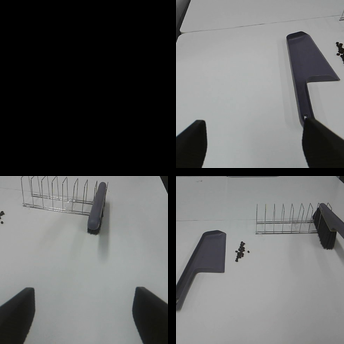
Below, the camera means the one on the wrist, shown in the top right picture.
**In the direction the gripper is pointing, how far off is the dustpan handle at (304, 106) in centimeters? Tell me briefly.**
Estimated 28.3 centimeters.

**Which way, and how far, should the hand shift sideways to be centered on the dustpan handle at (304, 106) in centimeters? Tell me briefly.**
Should be 12.2 centimeters right.

